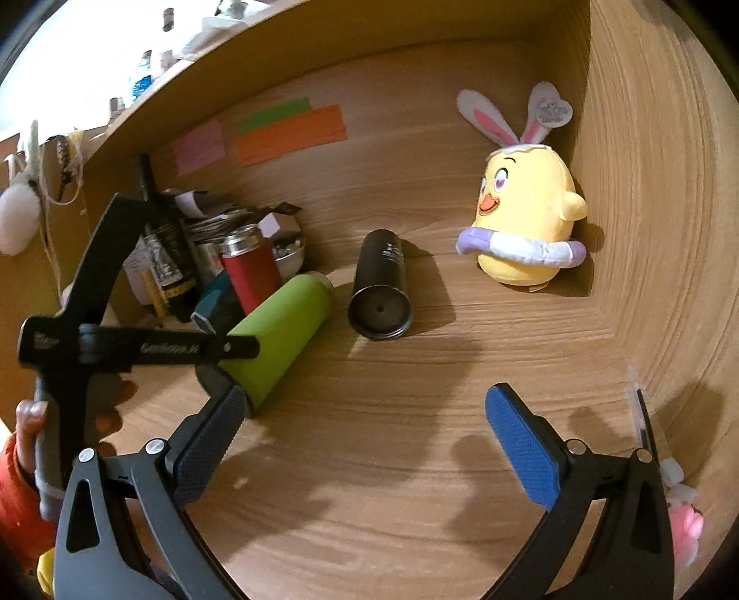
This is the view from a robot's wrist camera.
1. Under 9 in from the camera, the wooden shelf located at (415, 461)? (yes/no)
Yes.
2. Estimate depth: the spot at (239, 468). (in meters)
0.180 m.
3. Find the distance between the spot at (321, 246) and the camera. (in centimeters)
51.2 cm.
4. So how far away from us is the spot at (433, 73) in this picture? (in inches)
12.1 in.
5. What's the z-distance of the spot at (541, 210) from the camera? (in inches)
9.6 in.
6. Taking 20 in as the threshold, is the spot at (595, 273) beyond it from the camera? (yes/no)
No.
